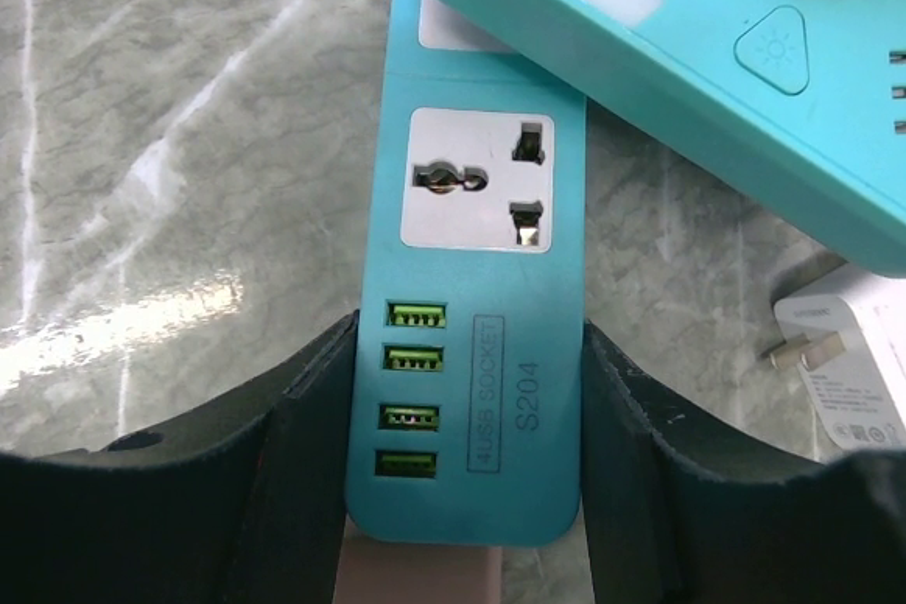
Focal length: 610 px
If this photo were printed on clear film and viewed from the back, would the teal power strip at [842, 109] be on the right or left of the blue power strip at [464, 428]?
left

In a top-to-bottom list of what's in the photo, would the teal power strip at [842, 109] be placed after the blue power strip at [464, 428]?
no

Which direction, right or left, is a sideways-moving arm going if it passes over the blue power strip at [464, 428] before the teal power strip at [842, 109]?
right

